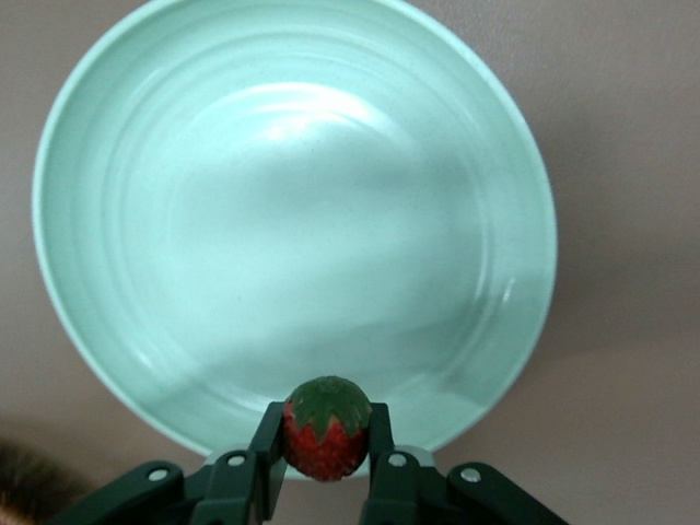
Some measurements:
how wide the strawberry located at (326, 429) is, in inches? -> The true width of the strawberry located at (326, 429) is 1.1 inches.
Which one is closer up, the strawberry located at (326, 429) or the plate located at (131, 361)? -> Checking the strawberry located at (326, 429) against the plate located at (131, 361), the one with less depth is the strawberry.
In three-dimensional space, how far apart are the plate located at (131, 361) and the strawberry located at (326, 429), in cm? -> Between the plate located at (131, 361) and the strawberry located at (326, 429), the distance is 10.5 centimeters.
